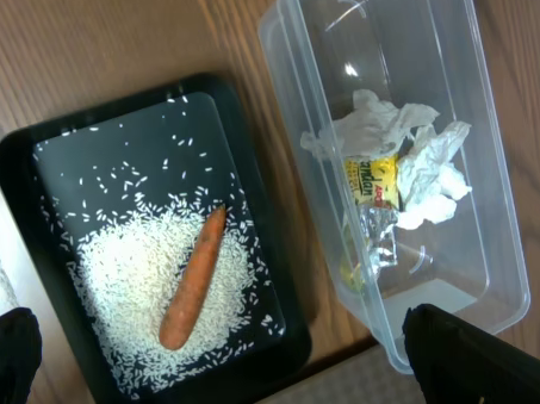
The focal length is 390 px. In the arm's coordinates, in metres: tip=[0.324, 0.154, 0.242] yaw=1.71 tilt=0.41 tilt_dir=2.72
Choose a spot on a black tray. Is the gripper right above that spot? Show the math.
Black tray: pixel (54, 153)
Spot straight below the gripper: (152, 196)
Error right in the image ≈ -0.080 m
Error up in the image ≈ 0.037 m
Image right, in the arm's axes = (cos(yaw), sin(yaw)) = (cos(1.71), sin(1.71)) = (-0.139, 0.990)
Image up, in the arm's axes = (-sin(yaw), cos(yaw)) = (-0.990, -0.139)
Move = error right × image right + error up × image up = -0.080 × (-0.139, 0.990) + 0.037 × (-0.990, -0.139) = (-0.026, -0.084) m
New position = tip + move = (0.324, 0.154) + (-0.026, -0.084) = (0.298, 0.070) m
Distance to move = √((-0.026)² + (-0.084)²) = 0.088 m
Lined up (within 0.02 m)? 0.088 ≥ 0.02, so no
